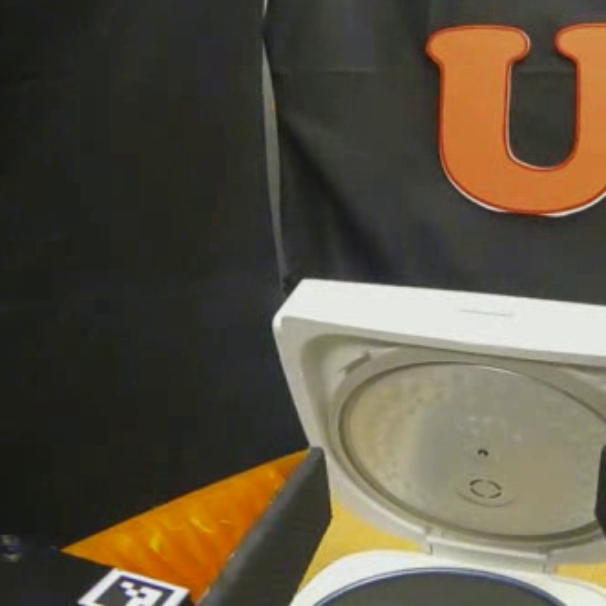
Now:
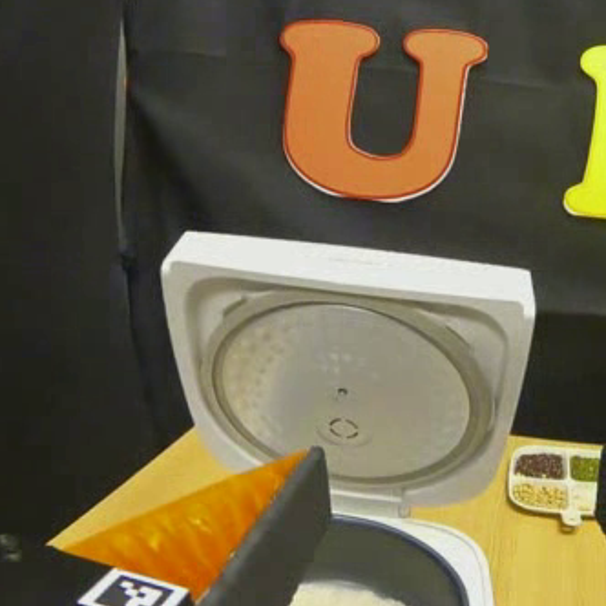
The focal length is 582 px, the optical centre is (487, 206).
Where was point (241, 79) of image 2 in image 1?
[391, 94]
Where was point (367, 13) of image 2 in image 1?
[514, 14]
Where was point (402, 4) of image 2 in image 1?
[550, 0]
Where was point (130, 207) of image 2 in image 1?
[289, 233]
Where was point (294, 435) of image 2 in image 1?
[434, 494]
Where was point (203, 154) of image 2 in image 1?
[360, 175]
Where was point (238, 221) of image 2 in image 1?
[401, 244]
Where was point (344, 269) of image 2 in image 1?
[483, 322]
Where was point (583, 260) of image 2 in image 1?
out of view
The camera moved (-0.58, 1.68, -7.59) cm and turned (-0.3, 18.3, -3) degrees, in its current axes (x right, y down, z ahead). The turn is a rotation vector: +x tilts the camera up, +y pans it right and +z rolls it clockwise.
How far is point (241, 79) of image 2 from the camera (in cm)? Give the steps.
Match in image 1: (391, 94)
Lens distortion: too large to triangulate
Depth ≈ 84.8 cm
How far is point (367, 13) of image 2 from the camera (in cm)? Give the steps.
Match in image 1: (514, 14)
Lens distortion: too large to triangulate
Depth ≈ 84.2 cm
